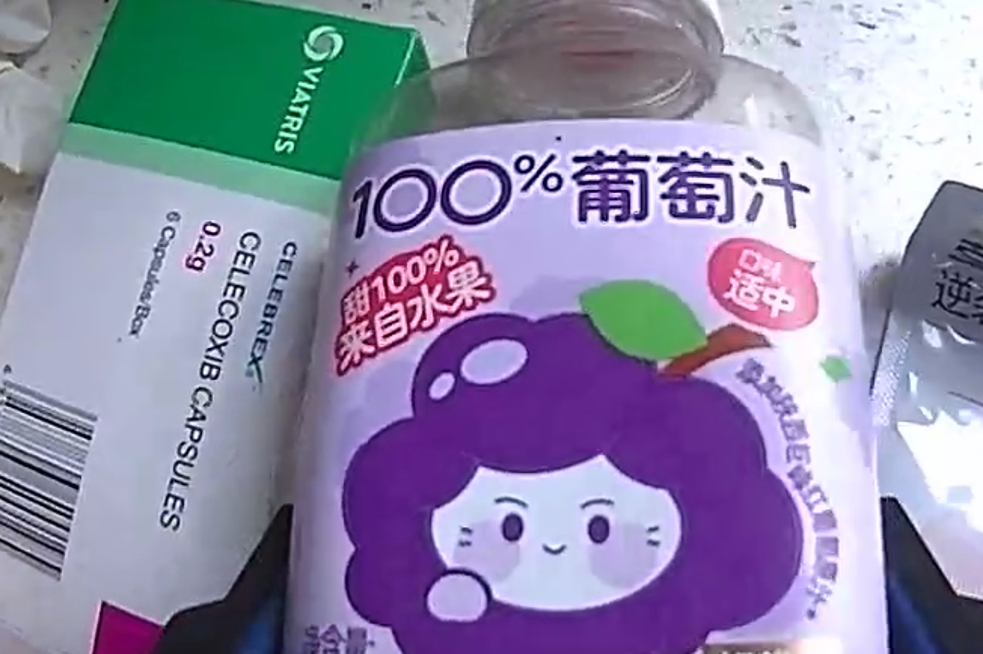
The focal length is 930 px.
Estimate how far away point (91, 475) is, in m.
0.139
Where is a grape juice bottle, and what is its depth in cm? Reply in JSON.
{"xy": [588, 627], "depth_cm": 7.9}
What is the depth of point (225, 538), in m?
0.136
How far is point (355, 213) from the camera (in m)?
0.105
